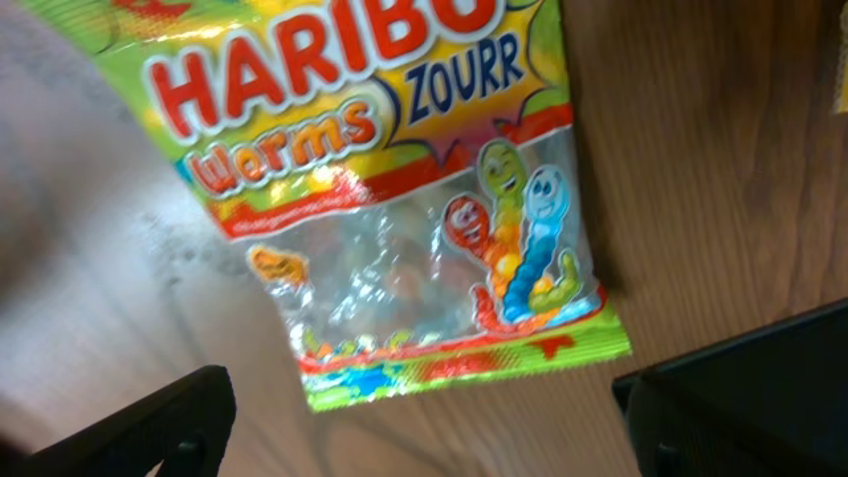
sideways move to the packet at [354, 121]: left by 0.021 metres
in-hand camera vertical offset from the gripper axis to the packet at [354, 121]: up by 0.048 metres
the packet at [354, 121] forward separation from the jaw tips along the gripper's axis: 0.057 metres
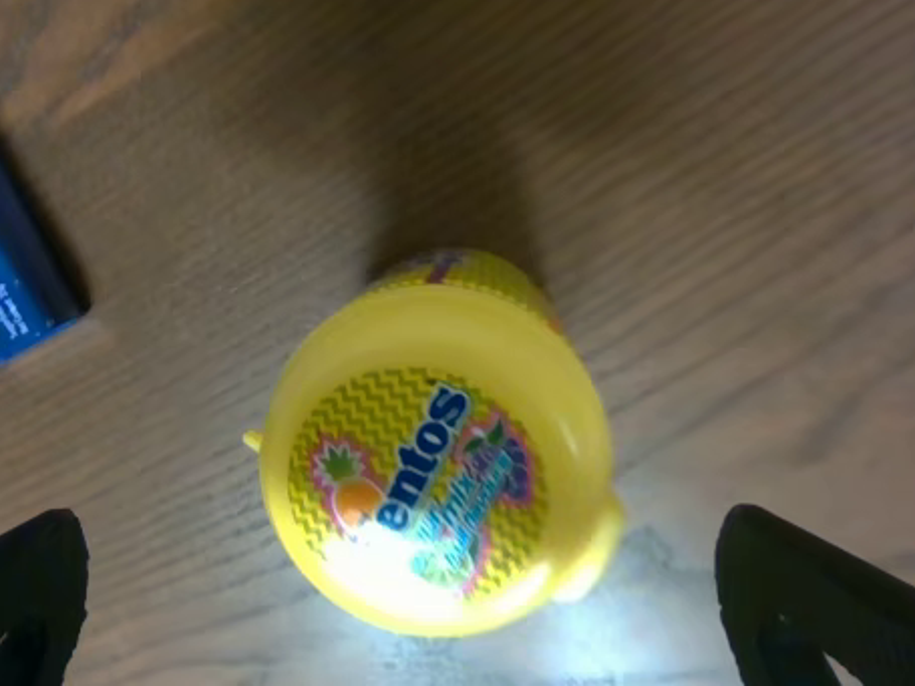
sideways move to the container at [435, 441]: right by 0.006 metres
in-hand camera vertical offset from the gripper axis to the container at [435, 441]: up by 0.017 metres
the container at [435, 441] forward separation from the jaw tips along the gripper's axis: 0.005 metres
